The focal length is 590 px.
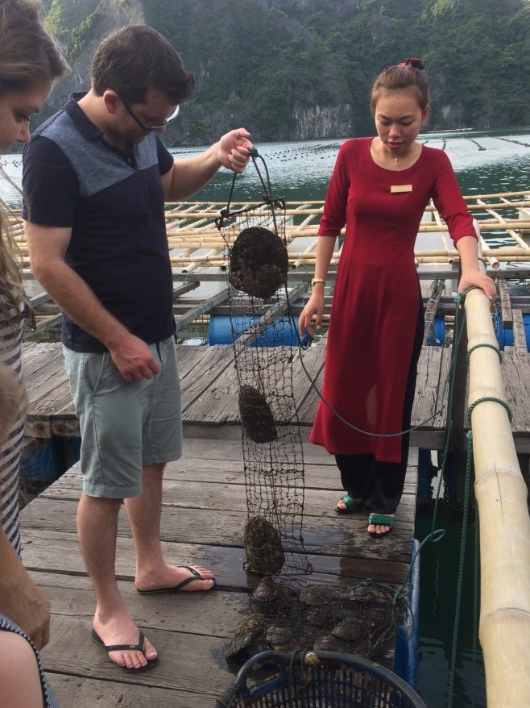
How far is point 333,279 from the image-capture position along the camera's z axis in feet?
33.5

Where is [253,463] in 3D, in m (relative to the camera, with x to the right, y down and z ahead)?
(-0.08, 0.71, 3.90)

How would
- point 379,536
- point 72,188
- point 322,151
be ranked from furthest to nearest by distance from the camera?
point 322,151 > point 379,536 > point 72,188

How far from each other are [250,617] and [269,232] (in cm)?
157

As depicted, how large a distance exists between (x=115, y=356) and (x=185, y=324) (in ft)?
18.1

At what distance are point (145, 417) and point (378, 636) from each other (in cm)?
126

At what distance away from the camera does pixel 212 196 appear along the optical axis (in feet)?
117

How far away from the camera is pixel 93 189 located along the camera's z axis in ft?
6.48

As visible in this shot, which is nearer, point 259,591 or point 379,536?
point 259,591

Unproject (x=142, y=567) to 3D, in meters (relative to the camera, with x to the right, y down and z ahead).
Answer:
(-0.55, 0.96, 2.72)

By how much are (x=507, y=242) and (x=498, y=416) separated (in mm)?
14635

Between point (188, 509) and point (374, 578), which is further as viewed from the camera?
point (188, 509)

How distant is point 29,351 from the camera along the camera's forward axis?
6.67m

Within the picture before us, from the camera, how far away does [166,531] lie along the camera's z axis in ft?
10.9

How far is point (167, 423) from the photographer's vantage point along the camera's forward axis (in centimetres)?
247

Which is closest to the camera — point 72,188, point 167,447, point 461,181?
point 72,188

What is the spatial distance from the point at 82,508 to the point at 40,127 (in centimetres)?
138

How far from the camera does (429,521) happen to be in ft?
17.7

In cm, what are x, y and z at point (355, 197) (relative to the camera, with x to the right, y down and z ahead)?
(41, -72, 268)

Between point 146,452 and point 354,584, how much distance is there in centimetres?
112

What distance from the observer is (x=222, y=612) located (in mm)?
2648

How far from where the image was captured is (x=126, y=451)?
2203 mm

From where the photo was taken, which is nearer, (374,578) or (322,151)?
(374,578)
